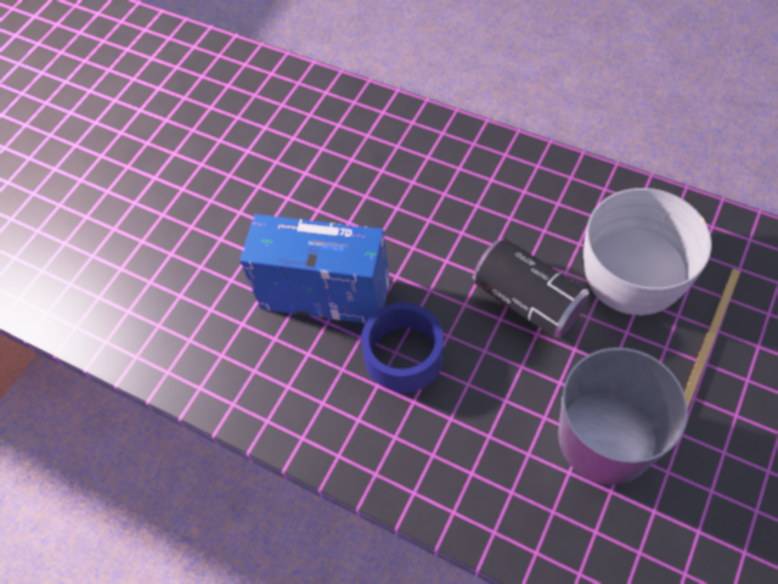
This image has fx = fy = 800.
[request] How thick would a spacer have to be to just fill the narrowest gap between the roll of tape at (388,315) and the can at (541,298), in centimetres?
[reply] ~7.2 centimetres
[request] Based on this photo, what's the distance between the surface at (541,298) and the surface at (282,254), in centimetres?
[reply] ~29.4 centimetres
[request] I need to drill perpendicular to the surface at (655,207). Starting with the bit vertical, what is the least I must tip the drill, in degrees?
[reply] ~85°
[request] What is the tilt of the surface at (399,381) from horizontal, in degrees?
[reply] ~89°
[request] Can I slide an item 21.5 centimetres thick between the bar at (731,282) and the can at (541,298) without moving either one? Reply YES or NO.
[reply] NO
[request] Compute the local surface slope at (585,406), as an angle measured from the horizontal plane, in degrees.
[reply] ~0°
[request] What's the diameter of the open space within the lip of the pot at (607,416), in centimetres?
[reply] ~11.6 centimetres
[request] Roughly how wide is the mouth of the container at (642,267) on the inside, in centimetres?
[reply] ~13.4 centimetres
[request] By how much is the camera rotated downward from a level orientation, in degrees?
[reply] ~60°
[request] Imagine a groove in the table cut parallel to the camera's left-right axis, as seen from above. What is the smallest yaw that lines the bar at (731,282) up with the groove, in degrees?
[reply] ~61°
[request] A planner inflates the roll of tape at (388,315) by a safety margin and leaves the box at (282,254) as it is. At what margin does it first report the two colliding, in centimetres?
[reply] ~0.5 centimetres
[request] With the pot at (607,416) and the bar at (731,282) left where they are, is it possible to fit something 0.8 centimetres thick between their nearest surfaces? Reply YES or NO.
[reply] YES
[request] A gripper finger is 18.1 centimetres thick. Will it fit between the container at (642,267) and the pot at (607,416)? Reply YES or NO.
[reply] NO
